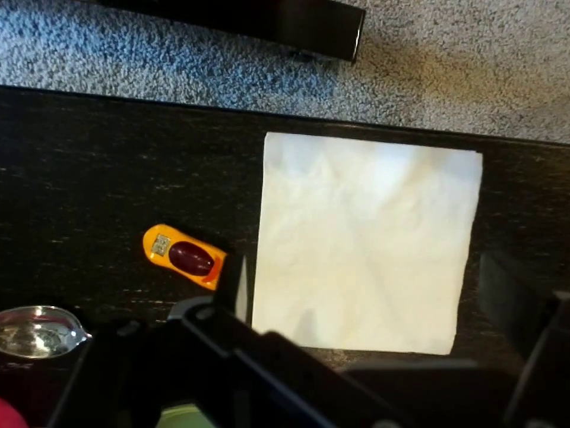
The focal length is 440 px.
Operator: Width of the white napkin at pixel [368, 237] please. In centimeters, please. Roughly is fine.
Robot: Roughly 16 cm.
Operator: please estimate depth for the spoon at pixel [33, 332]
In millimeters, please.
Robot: Roughly 331 mm.
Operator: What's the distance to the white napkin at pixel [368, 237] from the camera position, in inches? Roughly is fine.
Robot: Roughly 13 in.
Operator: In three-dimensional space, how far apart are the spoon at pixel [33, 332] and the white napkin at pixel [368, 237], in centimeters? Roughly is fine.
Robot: Roughly 27 cm.
